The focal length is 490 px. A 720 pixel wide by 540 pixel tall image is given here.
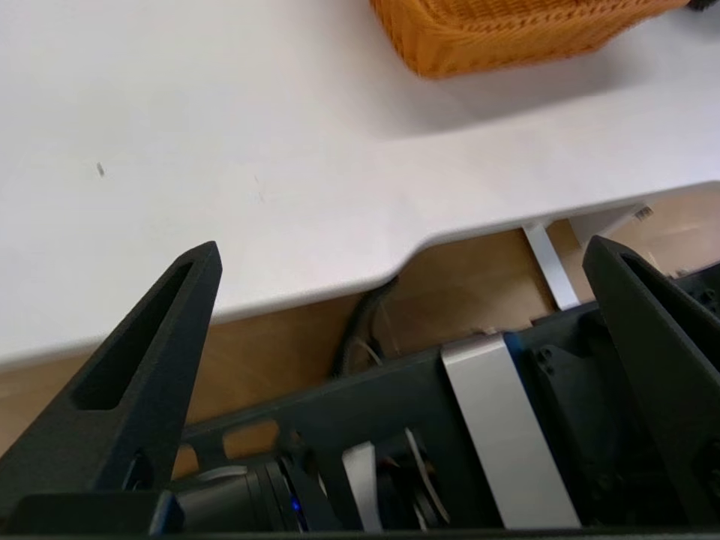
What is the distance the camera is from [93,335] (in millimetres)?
305

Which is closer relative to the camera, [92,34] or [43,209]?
[43,209]

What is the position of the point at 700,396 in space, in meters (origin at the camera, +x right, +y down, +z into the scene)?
(0.057, 0.021, 0.079)

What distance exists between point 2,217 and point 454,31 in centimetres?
33.4

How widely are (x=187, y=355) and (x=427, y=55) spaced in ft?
1.21

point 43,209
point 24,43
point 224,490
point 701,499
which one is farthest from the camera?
point 24,43

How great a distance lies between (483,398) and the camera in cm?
32.3

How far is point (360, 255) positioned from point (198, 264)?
0.26 meters

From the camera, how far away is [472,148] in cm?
42.3

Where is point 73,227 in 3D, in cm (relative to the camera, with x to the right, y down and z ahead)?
(-19.2, -2.8, 32.9)

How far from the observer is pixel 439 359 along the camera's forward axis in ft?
1.11

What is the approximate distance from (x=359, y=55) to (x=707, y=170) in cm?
36.6

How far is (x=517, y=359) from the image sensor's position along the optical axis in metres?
0.34

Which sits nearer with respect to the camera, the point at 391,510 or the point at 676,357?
the point at 676,357

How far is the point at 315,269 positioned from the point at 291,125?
0.13 metres

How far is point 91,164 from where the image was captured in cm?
34.8

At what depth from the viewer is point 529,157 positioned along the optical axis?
0.43 m

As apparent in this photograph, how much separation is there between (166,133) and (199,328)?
30.8cm

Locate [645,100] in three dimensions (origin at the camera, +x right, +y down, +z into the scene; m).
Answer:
(0.299, -0.178, 0.497)

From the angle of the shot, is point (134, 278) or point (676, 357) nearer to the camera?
point (676, 357)

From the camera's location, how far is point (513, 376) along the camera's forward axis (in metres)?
0.33

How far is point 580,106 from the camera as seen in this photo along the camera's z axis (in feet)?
1.55

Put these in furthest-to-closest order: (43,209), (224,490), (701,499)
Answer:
(43,209) → (224,490) → (701,499)
